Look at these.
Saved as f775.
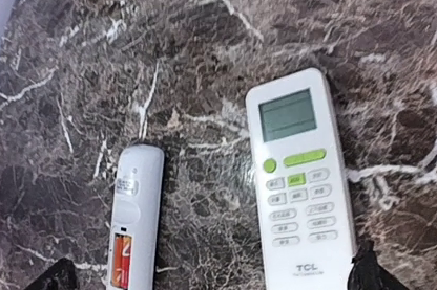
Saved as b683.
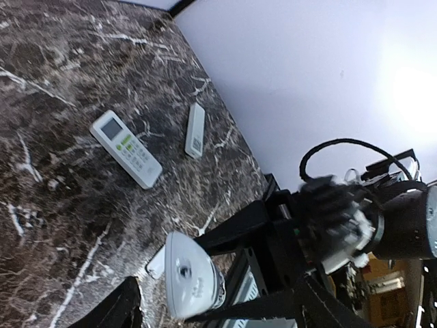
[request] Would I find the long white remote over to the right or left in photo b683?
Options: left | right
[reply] left
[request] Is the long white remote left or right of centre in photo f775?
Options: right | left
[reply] right
